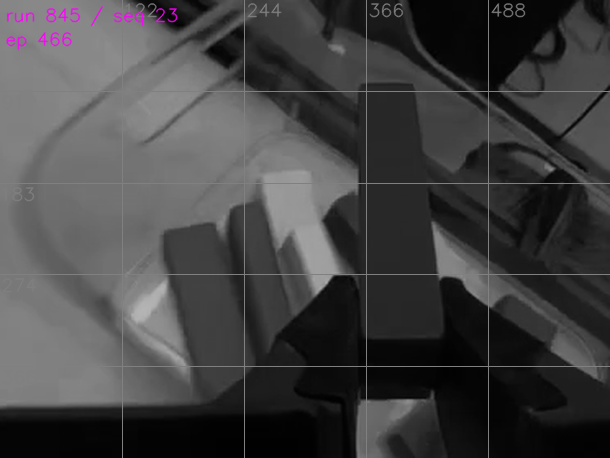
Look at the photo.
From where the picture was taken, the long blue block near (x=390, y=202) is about 4.1 in away.
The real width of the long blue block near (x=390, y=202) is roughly 0.5 in.
